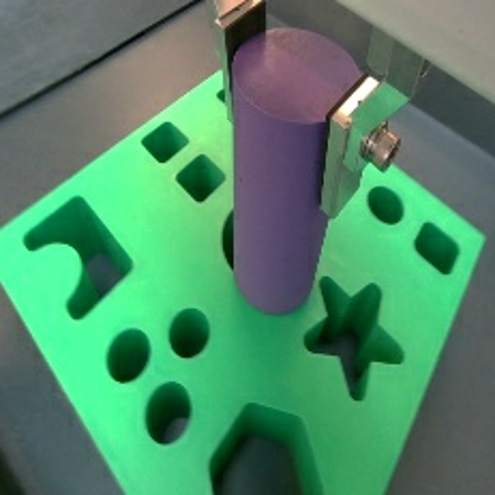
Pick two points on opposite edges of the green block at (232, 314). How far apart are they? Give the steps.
Real size ≈ 23.9 cm
Edges: (31, 209), (414, 410)
Size in the image = √((414 − 31)² + (410 − 209)²) = 433 px
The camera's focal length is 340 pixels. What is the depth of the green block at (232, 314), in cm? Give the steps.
Depth = focal length × real size ÷ size in the image = 340 × 23.9 ÷ 433 = 18.8 cm
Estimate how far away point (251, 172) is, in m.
0.131
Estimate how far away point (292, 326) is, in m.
0.186
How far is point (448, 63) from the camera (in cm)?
7.0
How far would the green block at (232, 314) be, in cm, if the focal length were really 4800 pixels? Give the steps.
Depth = focal length × real size ÷ size in the image = 4800 × 23.9 ÷ 433 = 264.9 cm
